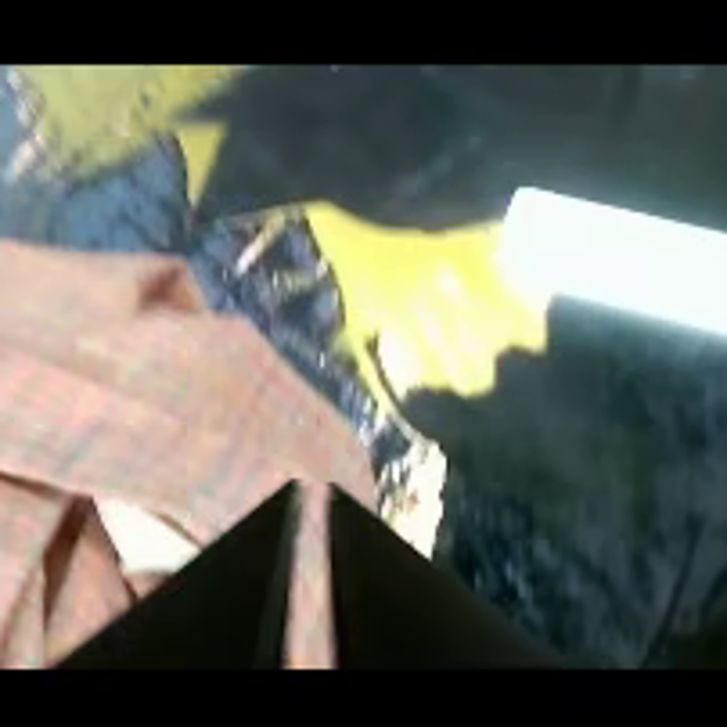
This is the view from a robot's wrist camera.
Depth reading at the surface at (x=131, y=181)? Roughly is fine.
51 cm.
is the camera less than 27 cm away from the surface at (x=674, y=520)
No.
Could you check if the surface at (x=649, y=354) is closer to the camera than 59 cm?
Yes.
Would you say the surface at (x=642, y=419) or the surface at (x=138, y=156) is farther from the camera?
The surface at (x=138, y=156).
Quick one: depth of the surface at (x=386, y=412)? Roughly is fine.
45 cm.
From this vantage point, how far off is the surface at (x=41, y=217)? Roughly is fine.
51 cm.
